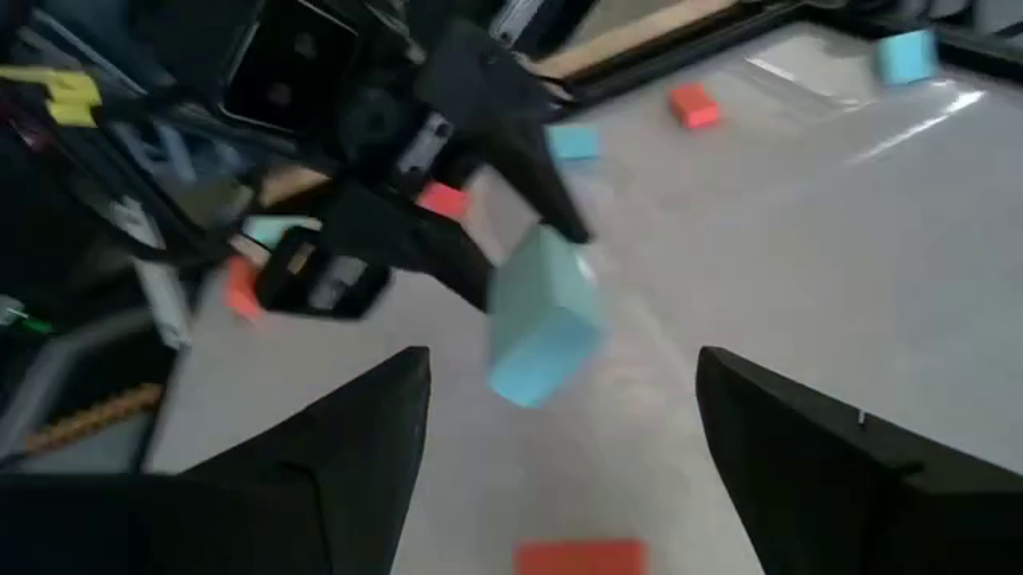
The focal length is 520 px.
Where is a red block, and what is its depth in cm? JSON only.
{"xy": [694, 109], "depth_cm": 48.4}
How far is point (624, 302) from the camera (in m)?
0.363
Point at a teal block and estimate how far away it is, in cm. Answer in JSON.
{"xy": [545, 310], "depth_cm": 12.8}
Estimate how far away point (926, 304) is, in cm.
29.2
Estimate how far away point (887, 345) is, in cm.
28.2
